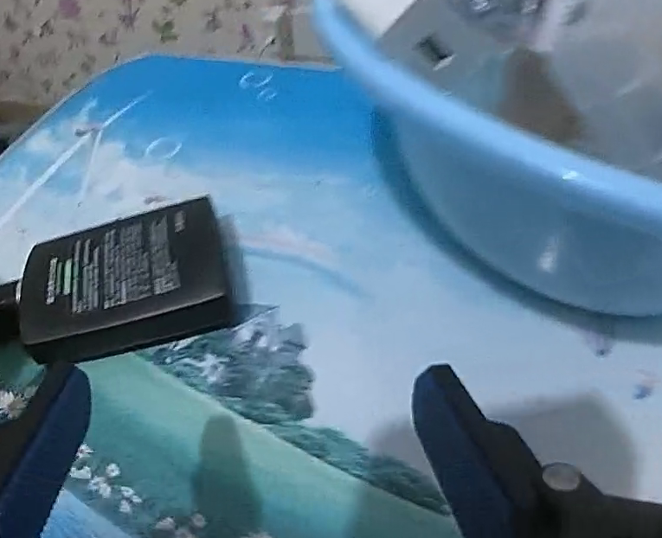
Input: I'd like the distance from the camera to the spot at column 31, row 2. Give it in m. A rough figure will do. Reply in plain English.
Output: I'd estimate 0.93 metres.
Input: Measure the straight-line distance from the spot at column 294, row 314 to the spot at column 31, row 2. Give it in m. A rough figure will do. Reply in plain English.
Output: About 1.14 metres, straight-line.
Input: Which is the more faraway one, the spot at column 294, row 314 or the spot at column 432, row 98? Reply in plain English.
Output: The farther one is the spot at column 294, row 314.
